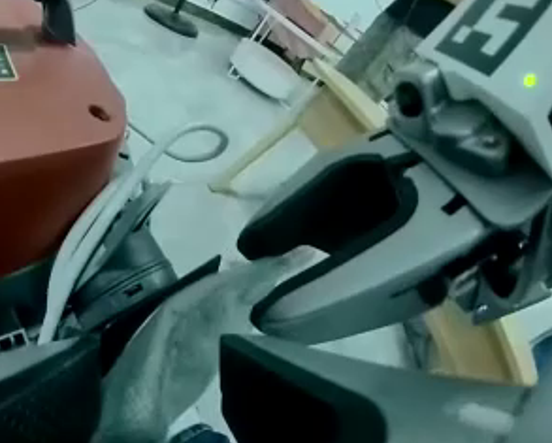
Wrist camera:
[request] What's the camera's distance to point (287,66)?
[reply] approx. 1878 mm
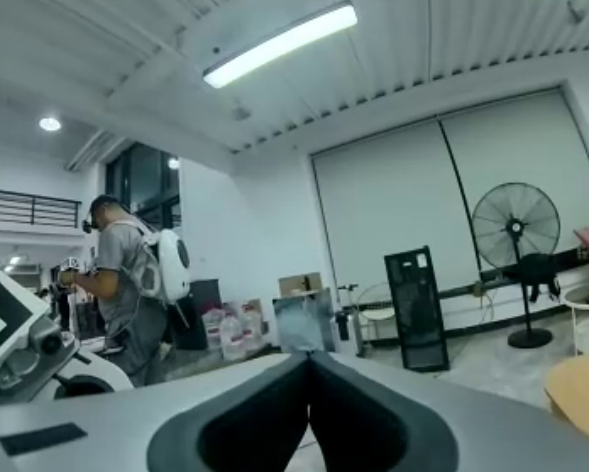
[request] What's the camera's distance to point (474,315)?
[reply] approx. 2335 mm
